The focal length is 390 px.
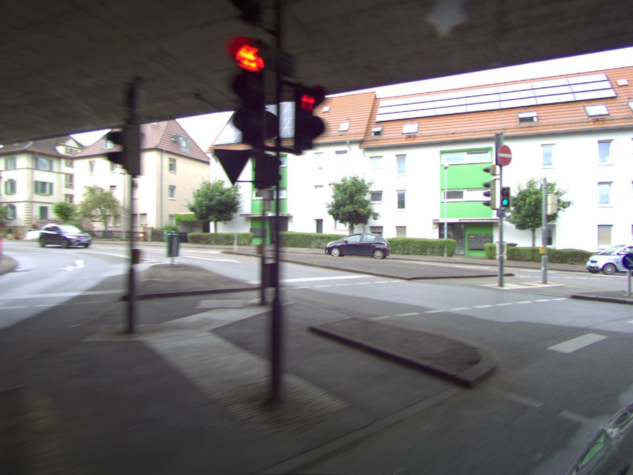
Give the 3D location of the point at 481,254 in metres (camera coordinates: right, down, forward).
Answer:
(12.02, 1.19, 29.28)

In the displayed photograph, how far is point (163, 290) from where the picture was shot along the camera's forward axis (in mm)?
8327

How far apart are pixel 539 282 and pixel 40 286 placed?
14208 mm

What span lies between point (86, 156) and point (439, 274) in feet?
142

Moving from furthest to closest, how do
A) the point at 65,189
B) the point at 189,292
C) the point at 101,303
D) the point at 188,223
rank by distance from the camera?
1. the point at 65,189
2. the point at 188,223
3. the point at 189,292
4. the point at 101,303

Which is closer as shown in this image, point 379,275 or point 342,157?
point 379,275

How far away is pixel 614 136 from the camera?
26.7 metres

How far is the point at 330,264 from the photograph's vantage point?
15072 mm

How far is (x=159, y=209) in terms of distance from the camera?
39.9 m

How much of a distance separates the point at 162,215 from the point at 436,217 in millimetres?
27131

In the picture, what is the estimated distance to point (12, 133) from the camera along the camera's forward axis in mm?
10808

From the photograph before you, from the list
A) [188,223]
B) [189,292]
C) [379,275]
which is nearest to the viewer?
[189,292]

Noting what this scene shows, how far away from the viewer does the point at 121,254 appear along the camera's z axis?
20.1m

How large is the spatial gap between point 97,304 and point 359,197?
75.7 feet

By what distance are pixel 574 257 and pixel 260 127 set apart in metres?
28.3

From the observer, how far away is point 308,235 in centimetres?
2950

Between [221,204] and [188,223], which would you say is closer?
[221,204]

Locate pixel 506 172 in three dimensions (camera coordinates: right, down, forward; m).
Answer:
(13.55, -4.47, 28.70)

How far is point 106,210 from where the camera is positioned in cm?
3746

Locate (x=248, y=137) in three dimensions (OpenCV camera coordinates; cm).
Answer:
(-58, -81, 328)

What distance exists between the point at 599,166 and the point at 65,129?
30.5 m

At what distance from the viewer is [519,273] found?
15.4 metres

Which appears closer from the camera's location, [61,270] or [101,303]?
[101,303]
